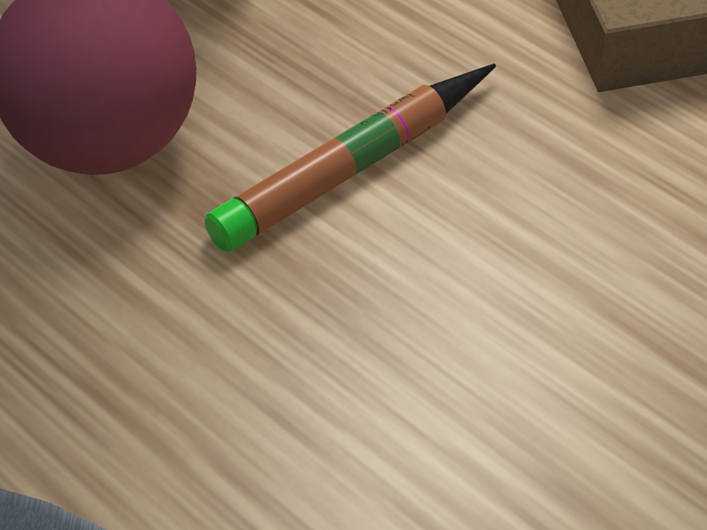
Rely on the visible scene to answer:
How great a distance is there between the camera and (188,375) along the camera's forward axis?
393 millimetres

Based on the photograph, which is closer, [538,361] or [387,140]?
[538,361]

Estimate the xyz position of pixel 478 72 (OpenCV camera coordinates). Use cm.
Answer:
(3.6, -5.6, 45.1)

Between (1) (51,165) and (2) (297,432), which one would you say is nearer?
(2) (297,432)

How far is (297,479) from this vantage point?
372mm

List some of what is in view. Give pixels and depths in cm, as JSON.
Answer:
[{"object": "ball", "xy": [94, 80], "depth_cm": 39.9}]

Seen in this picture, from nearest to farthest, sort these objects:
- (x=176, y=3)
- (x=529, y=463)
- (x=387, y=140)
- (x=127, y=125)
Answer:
(x=529, y=463), (x=127, y=125), (x=387, y=140), (x=176, y=3)

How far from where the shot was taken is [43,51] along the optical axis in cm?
39.9

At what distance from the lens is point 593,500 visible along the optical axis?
36.6 cm

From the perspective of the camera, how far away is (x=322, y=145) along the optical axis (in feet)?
1.409

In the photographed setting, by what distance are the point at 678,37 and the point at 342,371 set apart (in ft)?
0.470

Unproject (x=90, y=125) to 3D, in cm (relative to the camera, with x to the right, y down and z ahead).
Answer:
(-6.9, -3.6, 40.4)

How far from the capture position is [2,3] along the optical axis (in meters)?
0.490

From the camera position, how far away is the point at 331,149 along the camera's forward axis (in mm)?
427

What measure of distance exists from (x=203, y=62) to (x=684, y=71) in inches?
5.67

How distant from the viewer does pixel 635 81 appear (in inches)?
17.90

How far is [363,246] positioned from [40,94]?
95 millimetres

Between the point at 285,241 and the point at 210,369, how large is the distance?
0.153 ft
